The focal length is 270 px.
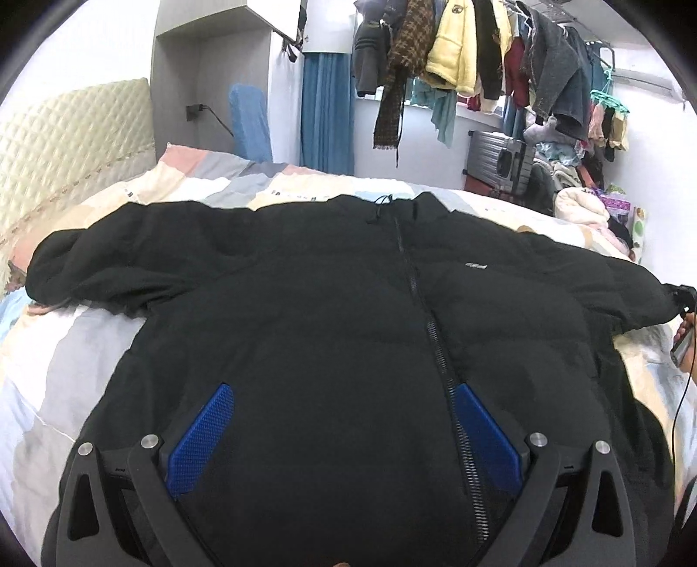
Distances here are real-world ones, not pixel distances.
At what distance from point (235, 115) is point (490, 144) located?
1.846 m

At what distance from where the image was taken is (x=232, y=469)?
12.3 centimetres

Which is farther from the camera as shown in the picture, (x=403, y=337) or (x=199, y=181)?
(x=199, y=181)

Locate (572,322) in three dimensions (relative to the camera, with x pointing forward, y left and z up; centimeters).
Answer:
(22.1, -25.9, -2.2)

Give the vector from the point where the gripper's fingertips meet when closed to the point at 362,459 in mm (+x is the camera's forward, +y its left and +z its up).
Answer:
(0, -10, -53)

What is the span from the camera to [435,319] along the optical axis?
0.238m

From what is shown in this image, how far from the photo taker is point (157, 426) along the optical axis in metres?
0.144

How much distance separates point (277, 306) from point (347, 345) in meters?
0.081

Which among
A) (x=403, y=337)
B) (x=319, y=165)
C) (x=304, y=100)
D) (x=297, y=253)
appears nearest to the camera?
(x=403, y=337)

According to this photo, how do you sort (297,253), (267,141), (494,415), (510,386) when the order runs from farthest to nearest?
(267,141) > (297,253) > (510,386) > (494,415)

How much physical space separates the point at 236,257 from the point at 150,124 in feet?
3.552

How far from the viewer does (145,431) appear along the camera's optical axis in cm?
13.8

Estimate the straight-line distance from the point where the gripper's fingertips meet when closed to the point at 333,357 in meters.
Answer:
0.064

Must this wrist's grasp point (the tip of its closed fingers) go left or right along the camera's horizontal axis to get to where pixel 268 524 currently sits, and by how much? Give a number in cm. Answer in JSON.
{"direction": "left", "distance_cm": 3.9}

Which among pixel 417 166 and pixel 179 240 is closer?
pixel 179 240

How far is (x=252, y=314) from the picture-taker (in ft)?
0.769

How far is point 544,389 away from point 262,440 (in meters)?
0.205

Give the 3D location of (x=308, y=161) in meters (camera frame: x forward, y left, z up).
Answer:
(2.056, 0.310, 1.217)

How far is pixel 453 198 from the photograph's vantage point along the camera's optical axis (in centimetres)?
70.3

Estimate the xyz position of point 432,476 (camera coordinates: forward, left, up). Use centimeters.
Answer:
(11.9, -4.9, -9.5)

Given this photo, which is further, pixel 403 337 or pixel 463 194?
pixel 463 194

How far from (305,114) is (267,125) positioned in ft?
3.067

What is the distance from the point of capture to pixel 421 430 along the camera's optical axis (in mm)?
144

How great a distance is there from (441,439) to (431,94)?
206.1cm

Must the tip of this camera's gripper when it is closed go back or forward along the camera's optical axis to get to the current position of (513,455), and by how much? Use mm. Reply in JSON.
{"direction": "back", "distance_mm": 72}

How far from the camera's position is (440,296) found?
0.857ft

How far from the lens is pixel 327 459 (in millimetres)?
131
